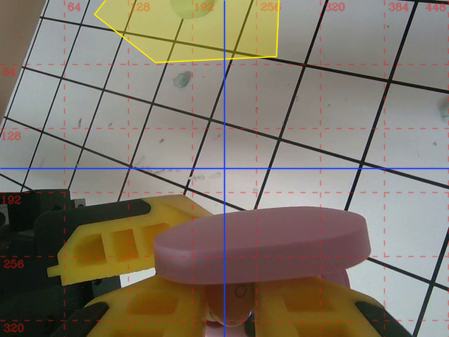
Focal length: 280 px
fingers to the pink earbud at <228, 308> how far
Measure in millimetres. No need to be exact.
11
